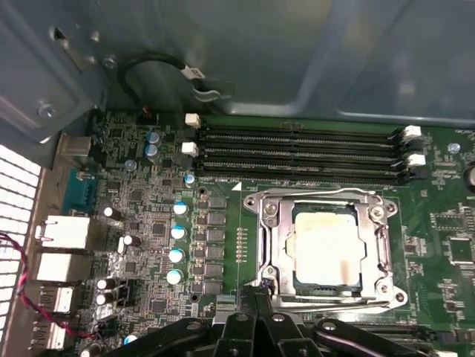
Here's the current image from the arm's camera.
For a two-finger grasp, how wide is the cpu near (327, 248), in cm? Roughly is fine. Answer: 5
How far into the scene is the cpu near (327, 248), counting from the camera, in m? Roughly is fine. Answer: 0.18
